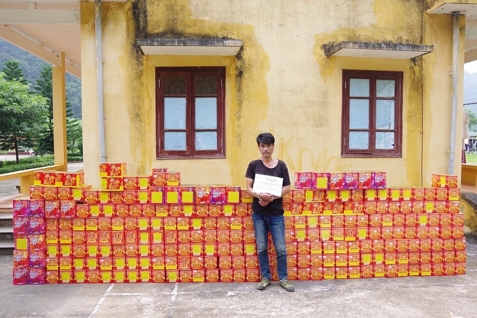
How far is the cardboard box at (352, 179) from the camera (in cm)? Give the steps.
Opposite edges: (351, 172), (351, 189)
True size ≈ 22.4 cm
Apparent size = 189 - 172 = 17 px
Focal length ≈ 340 px
Depth = focal length * true size / apparent size = 340 * 22.4 / 17 = 448.0 cm
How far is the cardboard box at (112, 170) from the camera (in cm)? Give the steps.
Opposite edges: (99, 169), (126, 169)
True size ≈ 34.5 cm
Apparent size = 126 - 99 = 27 px
Depth = focal length * true size / apparent size = 340 * 34.5 / 27 = 434.4 cm
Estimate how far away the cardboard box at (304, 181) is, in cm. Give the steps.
Opposite edges: (294, 180), (311, 180)
True size ≈ 22.8 cm
Apparent size = 311 - 294 = 17 px
Depth = focal length * true size / apparent size = 340 * 22.8 / 17 = 456.0 cm
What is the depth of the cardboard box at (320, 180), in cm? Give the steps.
Opposite edges: (312, 181), (329, 181)
True size ≈ 23.3 cm
Apparent size = 329 - 312 = 17 px
Depth = focal length * true size / apparent size = 340 * 23.3 / 17 = 466.0 cm
